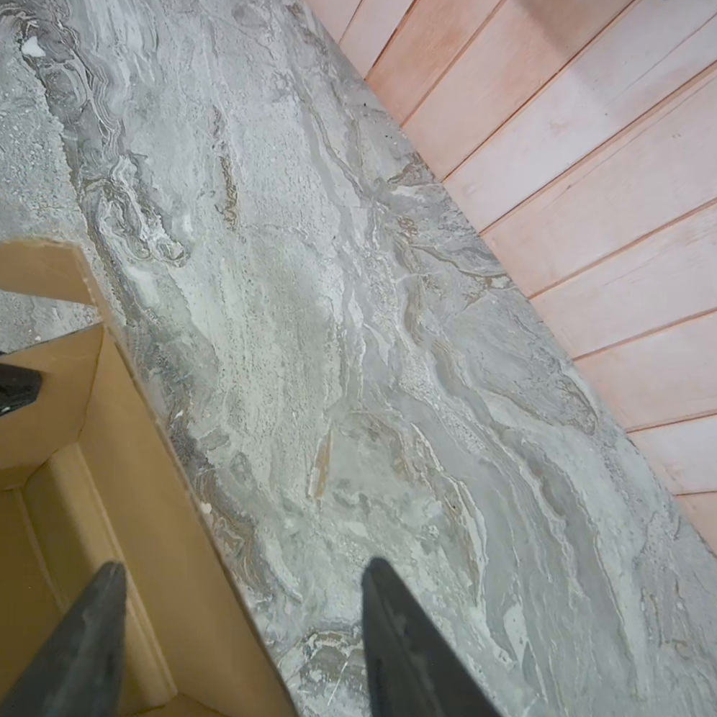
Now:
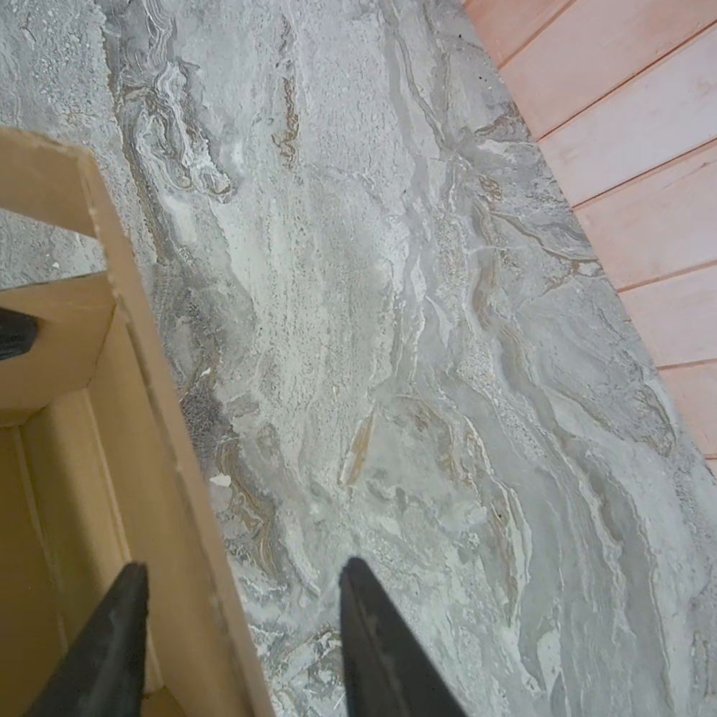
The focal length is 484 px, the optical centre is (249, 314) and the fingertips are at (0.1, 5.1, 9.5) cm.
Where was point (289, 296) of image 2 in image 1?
[245, 339]
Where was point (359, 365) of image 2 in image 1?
[313, 390]
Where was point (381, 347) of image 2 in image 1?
[330, 372]
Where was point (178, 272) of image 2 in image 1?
[146, 330]
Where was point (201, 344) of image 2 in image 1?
[173, 390]
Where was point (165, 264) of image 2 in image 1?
[134, 325]
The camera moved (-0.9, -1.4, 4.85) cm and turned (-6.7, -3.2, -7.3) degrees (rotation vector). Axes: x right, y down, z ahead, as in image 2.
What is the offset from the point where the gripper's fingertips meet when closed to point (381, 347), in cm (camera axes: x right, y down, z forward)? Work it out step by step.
Same point in image 1: (330, 372)
Lens distortion: small
Corrected for the turn = (330, 372) rotated by (6.7, 3.2, 7.3) degrees = (353, 327)
Disparity in x = 353 - 381 = -28 px
Pixels from centre = 353 - 249 = 104 px
Depth = (focal length * move right - pixels from centre * move ahead) / disparity = (484 * (-0.9) - 104 * 4.85) / (-28) = (-435.6 - 504.4) / (-28) = -940 / (-28) = 33.6 cm
Right of the camera ~ 9.2 cm
Down from the camera ~ 2.1 cm
Offset = (right, down, depth) - fingertips = (9.2, 2.1, 33.6) - (0.1, 5.1, 9.5) = (9.1, -3.0, 24.1) cm
Would the fingertips close on that exact spot? no
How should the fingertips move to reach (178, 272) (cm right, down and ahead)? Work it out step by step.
Same point in image 1: (146, 330)
Lens distortion: small, but non-square pixels can throw off triangulation
Estimated depth ~ 31.8 cm
Right of the camera ~ -4.6 cm
Down from the camera ~ -2.6 cm
Offset = (right, down, depth) - fingertips = (-4.6, -2.6, 31.8) - (0.1, 5.1, 9.5) = (-4.7, -7.7, 22.3) cm
Would the fingertips close on that exact spot? no
